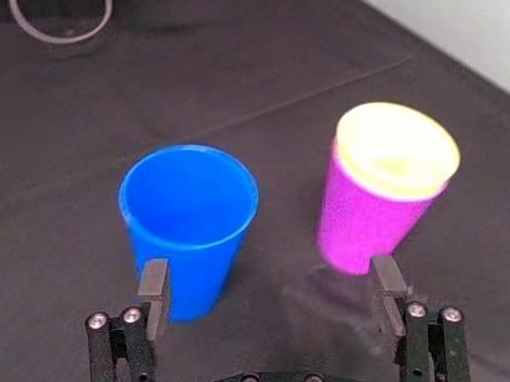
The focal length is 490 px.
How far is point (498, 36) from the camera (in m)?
0.751
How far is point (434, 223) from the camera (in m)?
0.343
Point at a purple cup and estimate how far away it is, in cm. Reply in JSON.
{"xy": [364, 225], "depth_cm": 26.4}
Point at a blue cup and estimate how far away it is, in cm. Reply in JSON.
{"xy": [191, 222], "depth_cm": 28.3}
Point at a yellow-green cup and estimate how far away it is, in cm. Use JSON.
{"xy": [396, 153], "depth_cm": 25.7}
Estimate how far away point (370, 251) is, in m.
0.280
